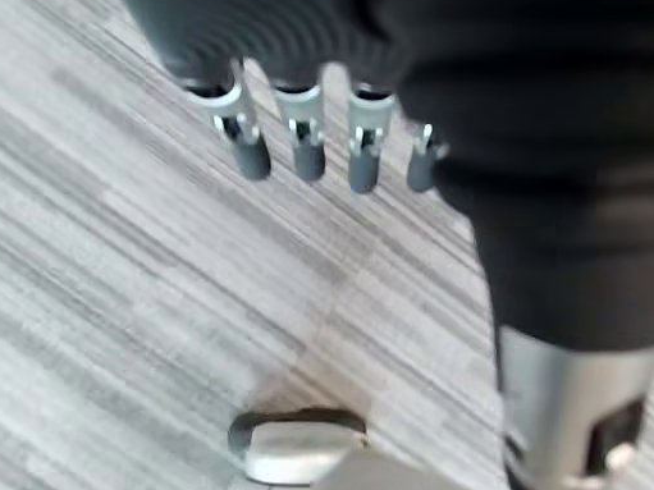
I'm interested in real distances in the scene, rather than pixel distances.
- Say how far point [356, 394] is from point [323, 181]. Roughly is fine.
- About 34 centimetres
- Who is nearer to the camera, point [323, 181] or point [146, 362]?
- Point [146, 362]
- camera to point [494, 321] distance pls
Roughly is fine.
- About 9 centimetres
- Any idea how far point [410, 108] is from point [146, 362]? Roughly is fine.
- About 56 centimetres
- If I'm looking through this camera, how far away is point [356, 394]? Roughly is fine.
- About 56 centimetres
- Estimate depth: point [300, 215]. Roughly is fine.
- About 61 centimetres
